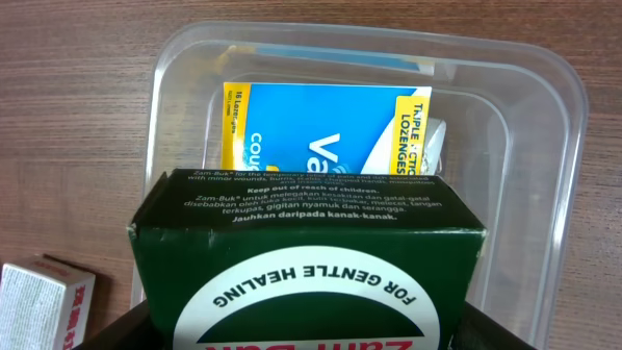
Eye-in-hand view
Point 413,213 appears at a camera distance of 6.6 centimetres.
The distance between the camera and point 22,265 comes out to 22.2 centimetres.
Along the camera's viewing axis, point 164,130 is 22.4 centimetres out.
From the lens, point 506,278 is about 19.4 centimetres away.
Point 109,75 lies at roughly 22.8 centimetres from the camera.
Measured in 3D, the distance from point 211,47 to point 109,75 is 7.6 centimetres.
Measured in 3D, the distance from point 506,278 to point 22,265 is 30.4 centimetres.
